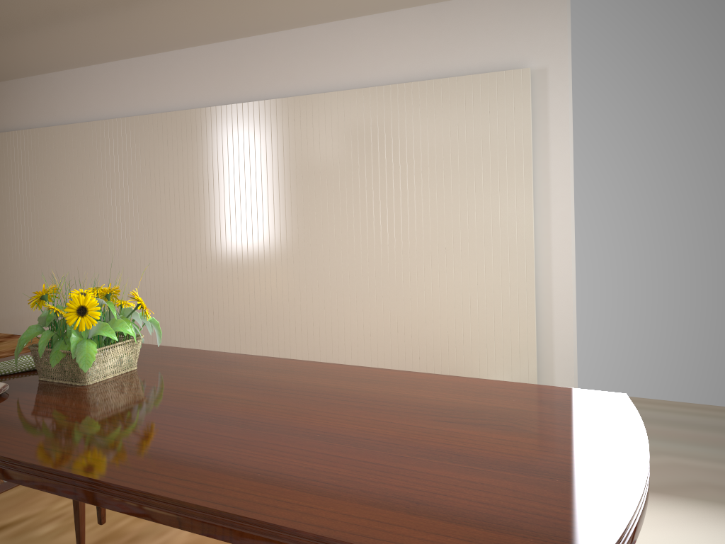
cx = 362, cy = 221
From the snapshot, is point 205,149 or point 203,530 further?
point 205,149

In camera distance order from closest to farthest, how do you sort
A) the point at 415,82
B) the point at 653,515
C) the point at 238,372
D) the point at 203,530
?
the point at 203,530
the point at 238,372
the point at 653,515
the point at 415,82

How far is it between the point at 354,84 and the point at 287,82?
562mm

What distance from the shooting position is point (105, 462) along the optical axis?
3.35ft

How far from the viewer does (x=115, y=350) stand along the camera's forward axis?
1.54 meters

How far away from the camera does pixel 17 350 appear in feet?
4.93

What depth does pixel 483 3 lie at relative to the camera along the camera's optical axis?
3919 mm

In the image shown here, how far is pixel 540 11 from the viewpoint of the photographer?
376 centimetres

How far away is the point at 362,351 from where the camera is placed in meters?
4.33

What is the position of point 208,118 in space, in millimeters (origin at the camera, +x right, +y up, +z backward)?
(-1195, 801, -4857)

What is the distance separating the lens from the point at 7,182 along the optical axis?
600cm

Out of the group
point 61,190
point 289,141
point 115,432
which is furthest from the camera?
point 61,190

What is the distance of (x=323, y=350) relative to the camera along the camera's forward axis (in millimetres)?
4468

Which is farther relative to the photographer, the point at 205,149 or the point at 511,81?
the point at 205,149

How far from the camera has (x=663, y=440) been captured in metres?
2.98

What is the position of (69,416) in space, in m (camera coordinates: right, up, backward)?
(-0.59, -0.39, -1.26)

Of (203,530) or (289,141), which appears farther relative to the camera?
(289,141)

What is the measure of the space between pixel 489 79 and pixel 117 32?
106 inches

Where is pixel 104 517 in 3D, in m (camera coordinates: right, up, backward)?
(-0.80, -0.91, -1.93)

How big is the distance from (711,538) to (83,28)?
15.0ft

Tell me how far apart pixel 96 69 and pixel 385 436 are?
5279 millimetres

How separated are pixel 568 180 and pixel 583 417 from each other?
2.76 m

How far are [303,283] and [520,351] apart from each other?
1593 millimetres
